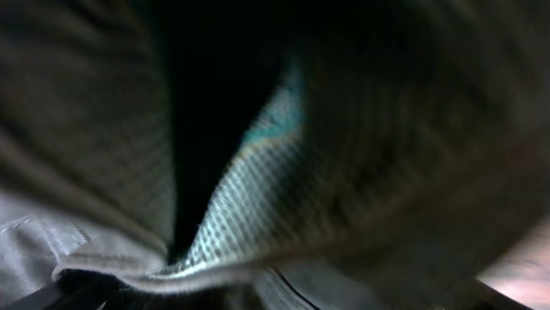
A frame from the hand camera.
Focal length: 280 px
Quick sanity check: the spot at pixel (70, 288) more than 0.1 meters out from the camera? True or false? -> false
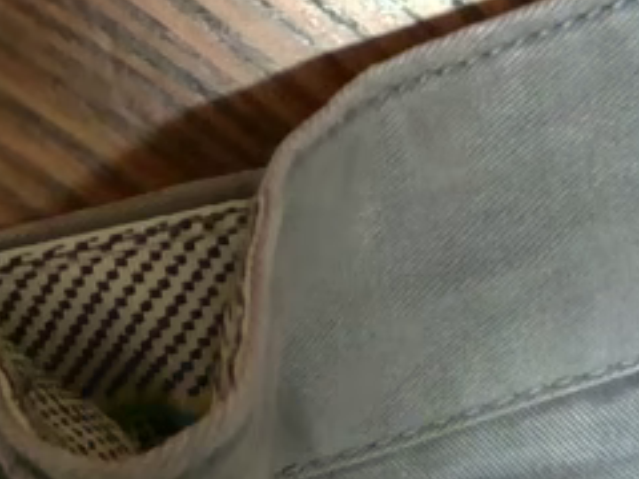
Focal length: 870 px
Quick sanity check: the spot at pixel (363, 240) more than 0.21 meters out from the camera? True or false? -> false
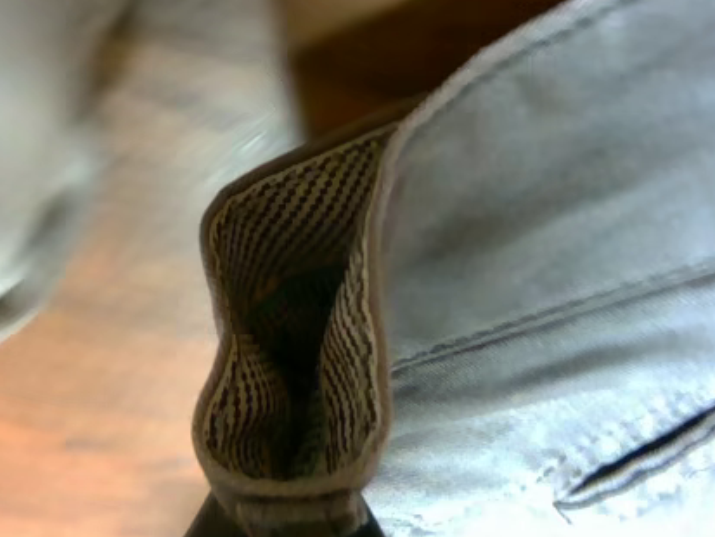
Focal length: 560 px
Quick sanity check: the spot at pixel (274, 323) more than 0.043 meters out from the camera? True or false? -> true
